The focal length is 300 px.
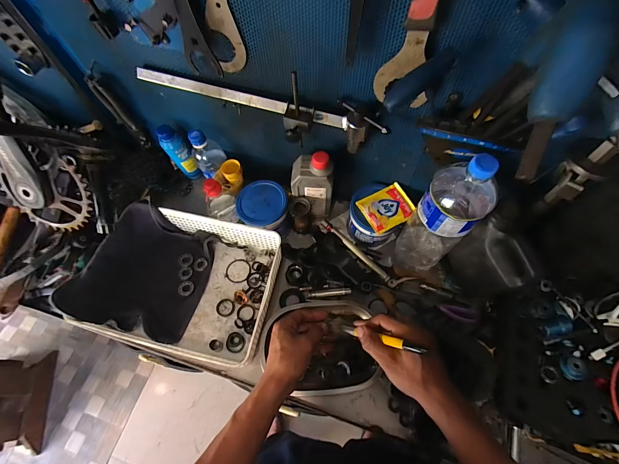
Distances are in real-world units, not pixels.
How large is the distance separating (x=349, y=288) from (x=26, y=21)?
0.715 m

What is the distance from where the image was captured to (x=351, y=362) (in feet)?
1.734

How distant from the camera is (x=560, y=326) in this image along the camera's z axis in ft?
1.612

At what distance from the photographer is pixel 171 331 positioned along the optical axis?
551mm

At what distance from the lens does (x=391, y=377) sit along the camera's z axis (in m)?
0.391

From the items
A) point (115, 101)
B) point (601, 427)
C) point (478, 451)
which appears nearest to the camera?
point (478, 451)

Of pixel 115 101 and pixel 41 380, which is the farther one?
pixel 41 380

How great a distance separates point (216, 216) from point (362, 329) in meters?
0.358

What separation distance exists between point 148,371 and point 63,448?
15.61 inches

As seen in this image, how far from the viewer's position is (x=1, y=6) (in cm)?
47.8

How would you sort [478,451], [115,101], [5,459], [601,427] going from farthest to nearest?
[5,459], [115,101], [601,427], [478,451]

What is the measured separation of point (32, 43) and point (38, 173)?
1.137 feet

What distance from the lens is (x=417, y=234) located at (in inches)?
24.99

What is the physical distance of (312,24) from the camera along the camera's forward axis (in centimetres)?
39.5

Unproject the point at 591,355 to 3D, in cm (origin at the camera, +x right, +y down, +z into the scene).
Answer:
(46.0, 20.1, 48.2)

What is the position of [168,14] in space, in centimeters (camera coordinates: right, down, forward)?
(-19.0, -29.4, 40.0)

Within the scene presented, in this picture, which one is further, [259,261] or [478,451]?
[259,261]

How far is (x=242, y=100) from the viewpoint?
484 millimetres

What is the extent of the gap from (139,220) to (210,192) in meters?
0.192

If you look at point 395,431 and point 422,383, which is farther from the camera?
point 395,431

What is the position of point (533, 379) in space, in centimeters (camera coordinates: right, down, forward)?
(35.4, 23.3, 46.9)

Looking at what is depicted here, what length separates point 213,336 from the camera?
556mm

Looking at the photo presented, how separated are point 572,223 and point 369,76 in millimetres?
374
